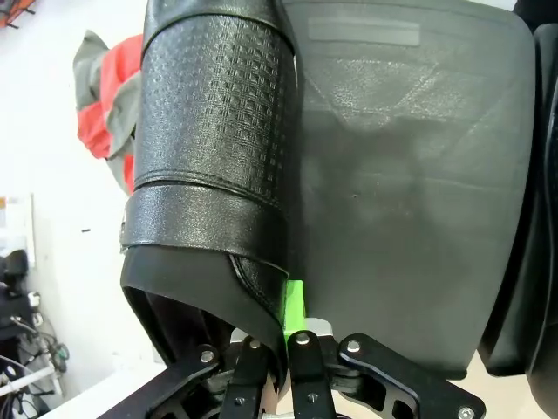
What's the camera-distance offset of the stand @ (410,175) beyond the spot at (196,189)? No need to be exact. Tell me briefly. Answer: by 70 millimetres
What's the camera-distance offset of the spot at (330,129) beyond the spot at (433,392)? No need to be exact. Tell me briefly. Answer: by 104 millimetres
What's the camera-distance offset of the spot at (79,388) beyond the spot at (425,112)? No need to be exact. Tell me briefly. Answer: by 1545 millimetres
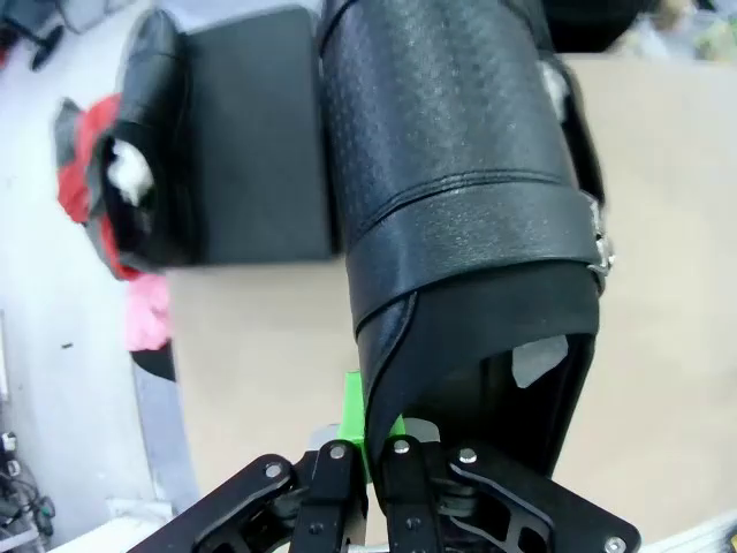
What's the camera-distance offset of the stand @ (248,150) beyond the spot at (544,184)? No need to be exact. Tell me briefly. Answer: by 276 millimetres
What's the camera-distance offset of the spot at (669,289) beyond the spot at (477,83)? No need to be exact. Tell me briefly. Answer: by 279 millimetres
What's the camera-distance offset of the spot at (37,150) beyond the spot at (318,500)? No need to be exact. Tell me briefly. Answer: by 1642 millimetres
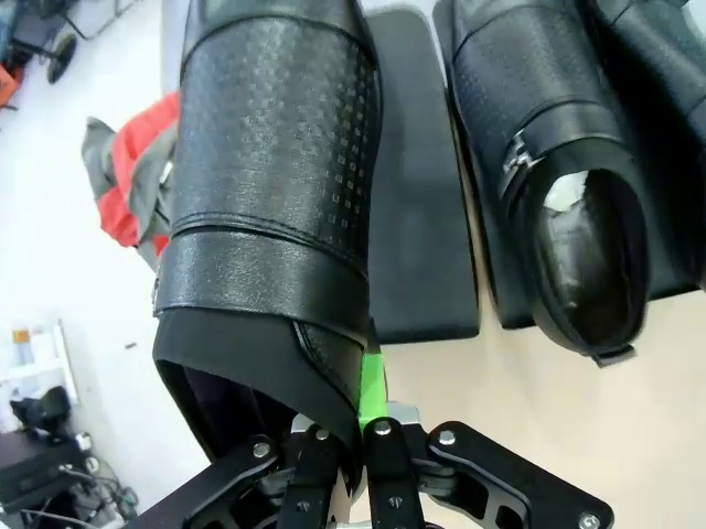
What's the camera-distance offset of the stand @ (419,220) beyond the shoe @ (277,165)? No need to be exact. Tell me briefly. Answer: by 180 millimetres
What's the camera-distance offset of the spot at (39,118) beyond the spot at (502,414)? No need to be exact. Tell me briefly. Answer: by 1592 millimetres
